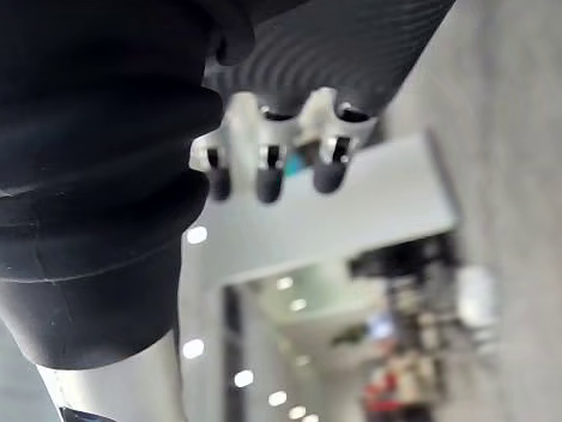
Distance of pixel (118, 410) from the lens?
approximately 6.3 cm

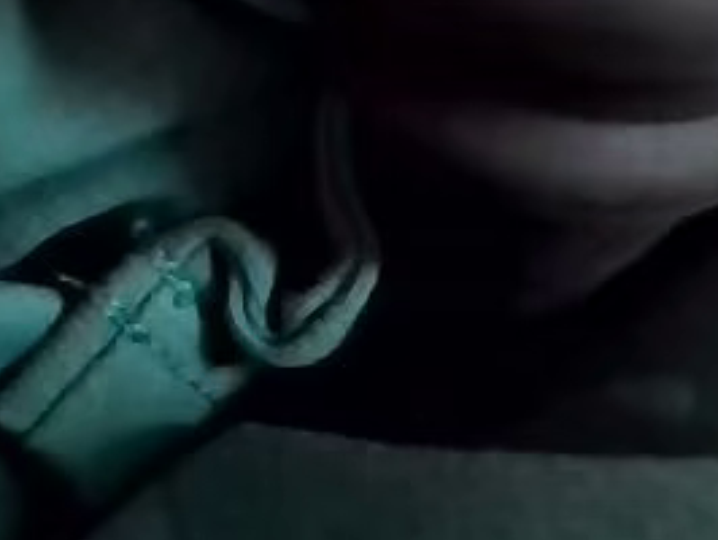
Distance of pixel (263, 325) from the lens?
approximately 8.0 cm

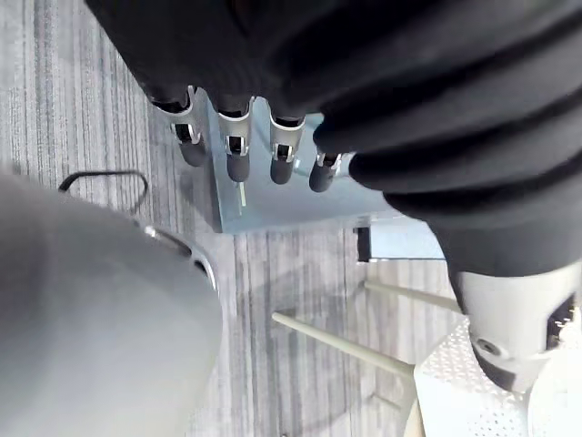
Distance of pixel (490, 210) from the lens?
approximately 7.3 cm

